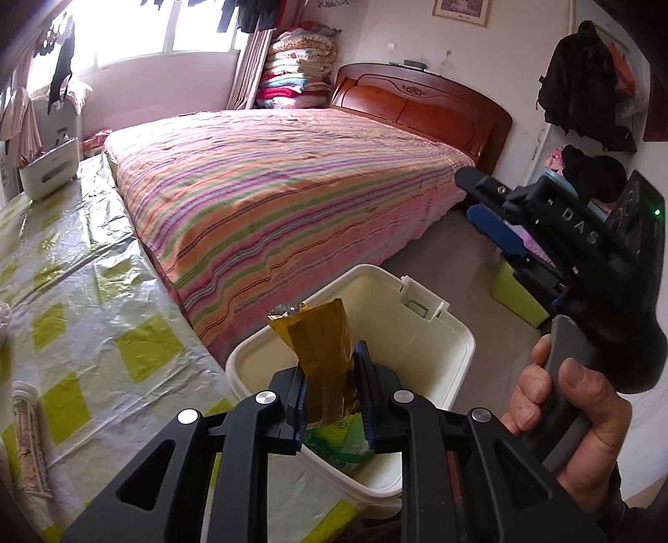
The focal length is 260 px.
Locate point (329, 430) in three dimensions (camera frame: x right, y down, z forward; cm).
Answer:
(-0.5, 17.0, 26.2)

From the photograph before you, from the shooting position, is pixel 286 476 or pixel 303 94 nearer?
pixel 286 476

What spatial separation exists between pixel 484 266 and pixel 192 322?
1510mm

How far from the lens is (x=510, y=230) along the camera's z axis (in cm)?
16.0

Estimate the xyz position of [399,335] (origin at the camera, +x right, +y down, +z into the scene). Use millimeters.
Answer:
(82, 65, 309)

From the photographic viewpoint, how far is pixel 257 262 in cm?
40.0

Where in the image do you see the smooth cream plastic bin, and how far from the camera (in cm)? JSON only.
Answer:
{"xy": [455, 338], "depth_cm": 25.7}

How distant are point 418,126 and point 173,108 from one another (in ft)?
7.633

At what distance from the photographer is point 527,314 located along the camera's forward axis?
39.06 inches

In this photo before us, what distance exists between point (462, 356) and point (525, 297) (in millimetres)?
1065

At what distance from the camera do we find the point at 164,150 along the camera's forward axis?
0.539 metres

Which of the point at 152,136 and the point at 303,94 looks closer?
the point at 152,136

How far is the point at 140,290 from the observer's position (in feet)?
0.695

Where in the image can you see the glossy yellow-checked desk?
[84, 293]

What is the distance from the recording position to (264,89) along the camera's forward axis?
206.3cm

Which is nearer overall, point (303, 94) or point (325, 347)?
point (325, 347)

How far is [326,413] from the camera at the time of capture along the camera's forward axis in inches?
3.73

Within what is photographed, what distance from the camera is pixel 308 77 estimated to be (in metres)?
1.873

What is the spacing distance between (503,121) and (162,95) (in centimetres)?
300.0

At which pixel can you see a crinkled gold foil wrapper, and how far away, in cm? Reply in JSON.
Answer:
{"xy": [322, 347], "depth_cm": 9.0}
